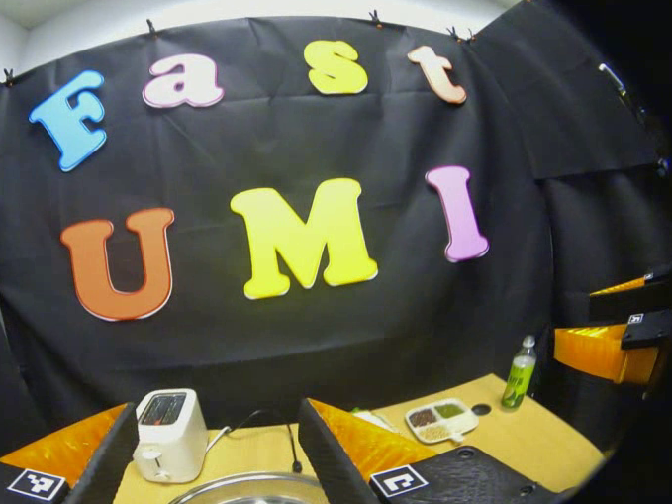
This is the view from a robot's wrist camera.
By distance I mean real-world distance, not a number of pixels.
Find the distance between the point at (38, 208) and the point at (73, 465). 83 cm.
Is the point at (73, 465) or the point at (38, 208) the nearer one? The point at (73, 465).
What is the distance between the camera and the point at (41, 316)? 50 cm.
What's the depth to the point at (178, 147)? 65 cm.
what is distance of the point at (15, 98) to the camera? 47 cm.
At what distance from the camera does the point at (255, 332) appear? 69 cm.
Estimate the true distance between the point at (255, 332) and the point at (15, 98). 110 cm.
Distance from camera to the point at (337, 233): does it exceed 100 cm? No.
